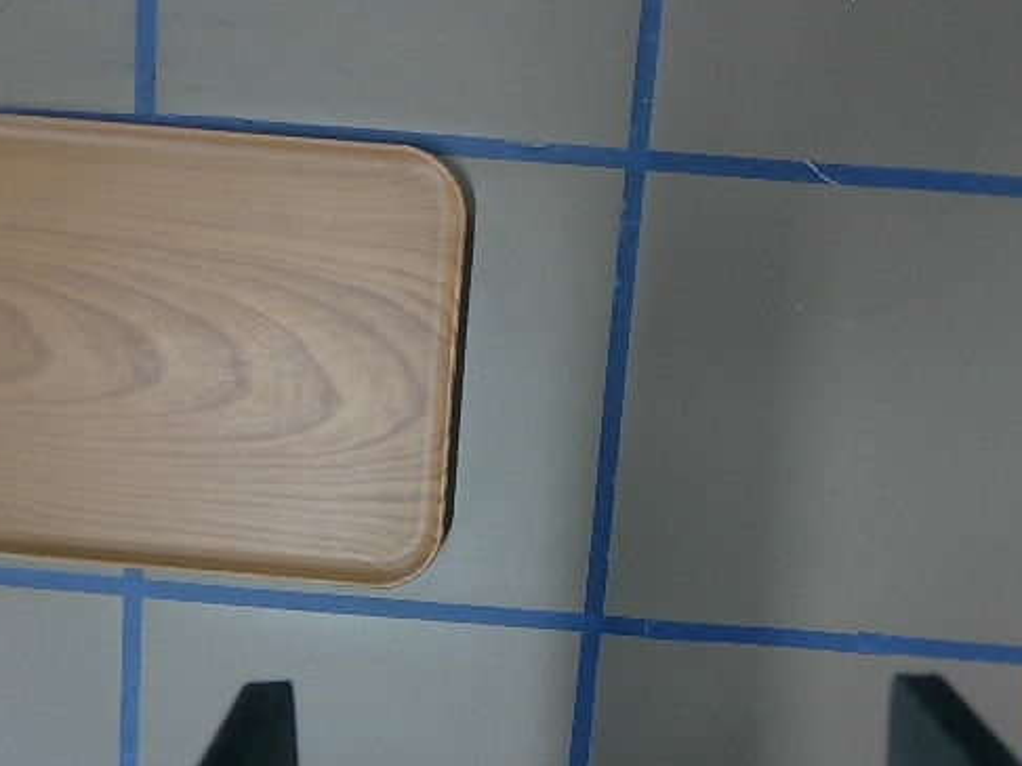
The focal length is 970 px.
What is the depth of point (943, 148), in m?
0.479
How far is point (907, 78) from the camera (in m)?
0.475
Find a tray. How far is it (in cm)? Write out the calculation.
Location: (137, 344)
Edge pixels: (126, 560), (160, 128)
Apparent size = sqrt((160 - 126)^2 + (560 - 128)^2) = 433 px
Physical size: about 22.4 cm
Depth = focal length * physical size / apparent size = 970 * 22.4 / 433 = 50.2 cm
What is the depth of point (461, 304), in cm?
49.1
